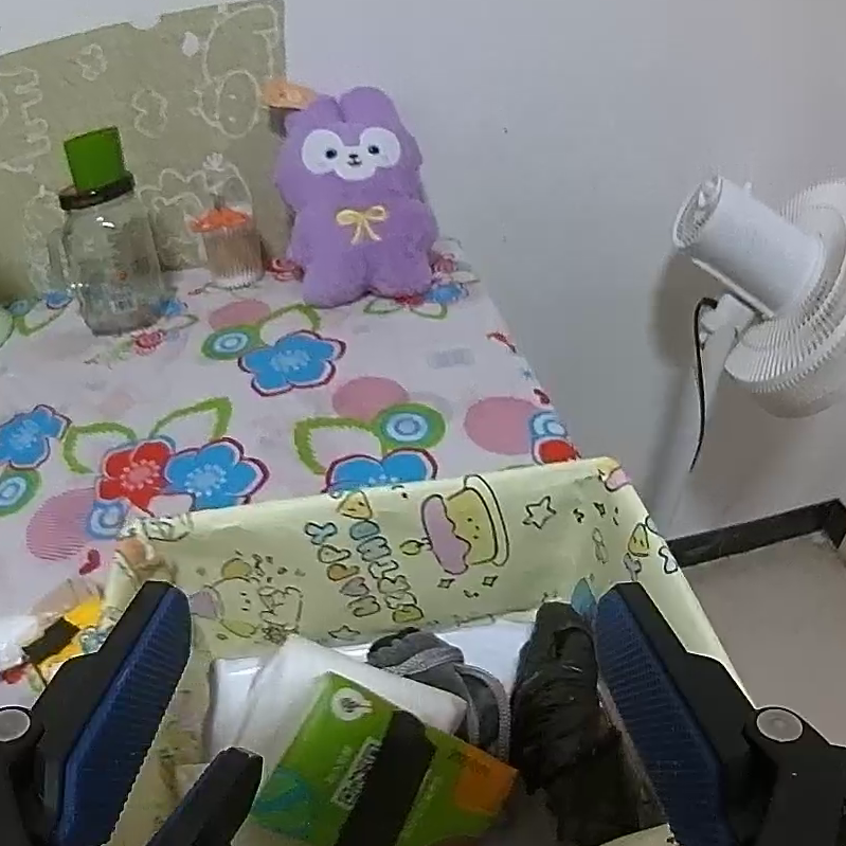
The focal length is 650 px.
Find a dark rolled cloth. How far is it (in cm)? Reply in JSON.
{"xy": [567, 713], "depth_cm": 19.5}
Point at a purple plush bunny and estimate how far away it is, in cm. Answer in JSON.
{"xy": [360, 204], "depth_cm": 55.2}
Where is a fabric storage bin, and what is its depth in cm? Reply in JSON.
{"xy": [397, 543], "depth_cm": 24.8}
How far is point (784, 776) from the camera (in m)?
0.060
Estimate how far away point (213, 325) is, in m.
0.564
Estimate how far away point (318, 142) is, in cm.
56.2
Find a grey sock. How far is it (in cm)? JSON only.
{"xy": [429, 665], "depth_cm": 23.5}
